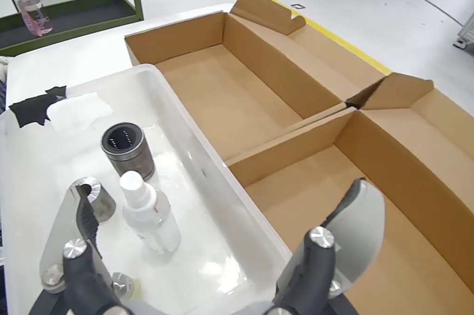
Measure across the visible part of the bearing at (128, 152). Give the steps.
Physical size ~ 4.6 cm
Edges: (109, 160), (148, 146)
Size in pixels = sqrt((148 - 109)**2 + (160 - 146)**2) = 41 px
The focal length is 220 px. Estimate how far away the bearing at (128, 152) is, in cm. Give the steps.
Depth = focal length * physical size / size in pixels = 220 * 4.6 / 41 = 24.7 cm
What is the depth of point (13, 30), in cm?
90.6
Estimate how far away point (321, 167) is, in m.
0.312
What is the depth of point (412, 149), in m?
0.251
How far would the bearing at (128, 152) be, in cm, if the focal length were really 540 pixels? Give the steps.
Depth = focal length * physical size / size in pixels = 540 * 4.6 / 41 = 60.6 cm
